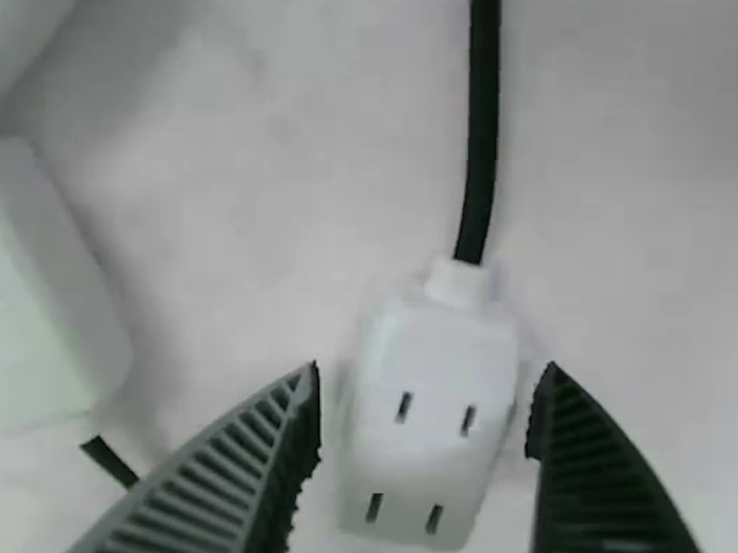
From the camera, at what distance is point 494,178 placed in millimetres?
122

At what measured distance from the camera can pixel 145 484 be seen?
93 mm

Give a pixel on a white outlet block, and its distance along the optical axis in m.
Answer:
[425,430], 0.125 m

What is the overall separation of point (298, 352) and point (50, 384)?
0.05 meters

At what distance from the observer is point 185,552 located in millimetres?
82

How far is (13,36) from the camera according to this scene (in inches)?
4.18

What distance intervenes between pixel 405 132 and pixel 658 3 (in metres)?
0.05

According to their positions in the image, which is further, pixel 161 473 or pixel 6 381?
pixel 6 381

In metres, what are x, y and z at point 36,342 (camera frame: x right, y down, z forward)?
(-0.063, 0.013, 0.119)

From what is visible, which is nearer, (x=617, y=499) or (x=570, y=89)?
(x=617, y=499)

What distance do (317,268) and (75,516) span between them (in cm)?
9.1

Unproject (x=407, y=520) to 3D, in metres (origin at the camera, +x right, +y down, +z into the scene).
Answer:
(0.008, 0.050, 0.130)

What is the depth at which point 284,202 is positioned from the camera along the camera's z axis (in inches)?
4.91

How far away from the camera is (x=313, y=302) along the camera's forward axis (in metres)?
0.13

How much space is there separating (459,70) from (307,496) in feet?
0.35

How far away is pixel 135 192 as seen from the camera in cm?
12.4

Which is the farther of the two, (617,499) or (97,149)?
(97,149)

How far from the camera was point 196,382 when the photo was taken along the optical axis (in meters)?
0.14

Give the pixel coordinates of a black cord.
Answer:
[476, 120]
